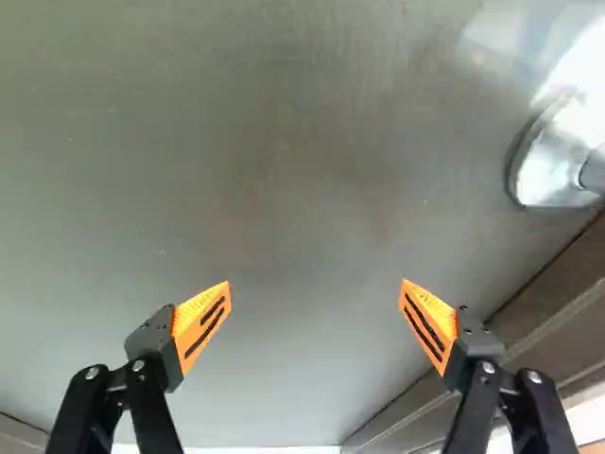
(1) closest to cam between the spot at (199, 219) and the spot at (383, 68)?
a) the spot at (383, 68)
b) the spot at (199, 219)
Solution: a)
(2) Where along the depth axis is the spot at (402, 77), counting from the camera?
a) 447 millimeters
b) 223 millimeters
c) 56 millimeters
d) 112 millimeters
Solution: d)
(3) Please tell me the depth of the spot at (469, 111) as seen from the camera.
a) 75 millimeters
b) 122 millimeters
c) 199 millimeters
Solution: b)
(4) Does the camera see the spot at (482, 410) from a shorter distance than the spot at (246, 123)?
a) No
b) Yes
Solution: b)
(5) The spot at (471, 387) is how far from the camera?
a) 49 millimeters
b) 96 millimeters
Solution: b)
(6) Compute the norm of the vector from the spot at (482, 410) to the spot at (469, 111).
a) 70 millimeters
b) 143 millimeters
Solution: b)
